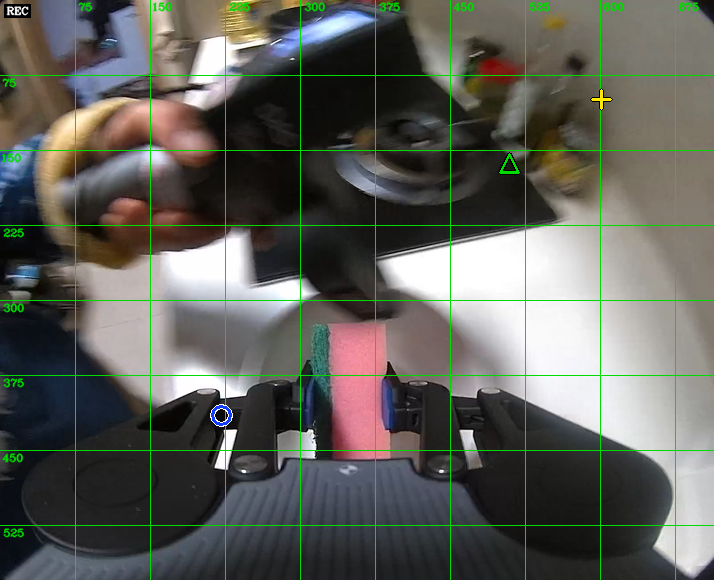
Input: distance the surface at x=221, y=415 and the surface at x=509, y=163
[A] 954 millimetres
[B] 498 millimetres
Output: B
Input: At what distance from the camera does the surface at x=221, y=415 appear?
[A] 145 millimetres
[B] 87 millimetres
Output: B
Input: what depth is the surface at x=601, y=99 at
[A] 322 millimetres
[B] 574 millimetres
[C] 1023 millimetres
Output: A
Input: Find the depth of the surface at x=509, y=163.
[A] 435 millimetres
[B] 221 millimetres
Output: A
